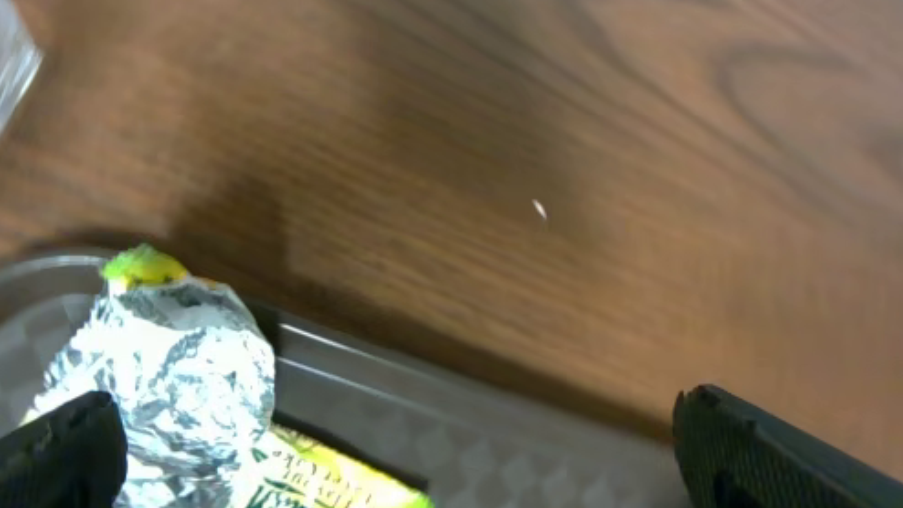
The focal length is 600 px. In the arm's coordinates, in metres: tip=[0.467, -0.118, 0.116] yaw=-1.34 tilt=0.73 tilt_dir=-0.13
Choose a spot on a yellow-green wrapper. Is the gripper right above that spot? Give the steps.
Yellow-green wrapper: pixel (311, 494)
Going straight down, the gripper lands at: (289, 376)
Offset right in the image ≈ 0.008 m
Offset up in the image ≈ -0.038 m
Image right, in the arm's axes = (cos(yaw), sin(yaw)) = (cos(-1.34), sin(-1.34)) = (0.229, -0.973)
Image up, in the arm's axes = (-sin(yaw), cos(yaw)) = (0.973, 0.229)
Move = offset right · image right + offset up · image up = 0.008 · (0.229, -0.973) + (-0.038) · (0.973, 0.229) = (-0.035, -0.016) m
Target = tip + move = (0.467, -0.118) + (-0.035, -0.016) = (0.432, -0.134) m
Distance to move = √((-0.035)² + (-0.016)²) = 0.038 m
Lined up (within 0.02 m)? 0.038 ≥ 0.02, so no
